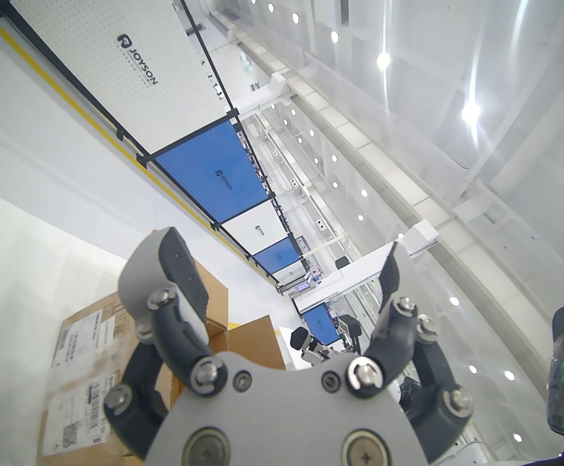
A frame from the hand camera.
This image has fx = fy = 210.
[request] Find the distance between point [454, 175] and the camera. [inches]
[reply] 180.3
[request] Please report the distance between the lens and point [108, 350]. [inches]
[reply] 10.7
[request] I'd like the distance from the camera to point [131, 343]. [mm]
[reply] 267
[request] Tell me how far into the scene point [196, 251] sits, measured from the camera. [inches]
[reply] 97.4
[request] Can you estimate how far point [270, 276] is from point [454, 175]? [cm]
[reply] 497.8
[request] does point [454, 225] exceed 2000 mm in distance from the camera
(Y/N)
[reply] Y.
